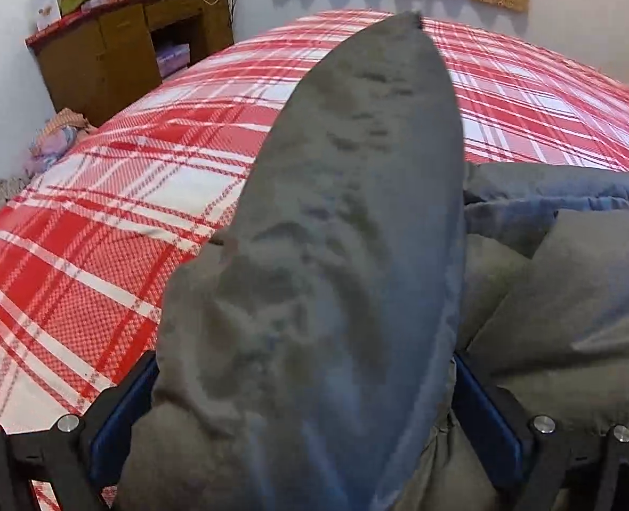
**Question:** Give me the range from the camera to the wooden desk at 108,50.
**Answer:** 96.3 centimeters

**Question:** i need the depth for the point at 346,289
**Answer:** 7.6 centimeters

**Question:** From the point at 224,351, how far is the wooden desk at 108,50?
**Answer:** 150.0 centimeters

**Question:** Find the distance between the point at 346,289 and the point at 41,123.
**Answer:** 193.1 centimeters

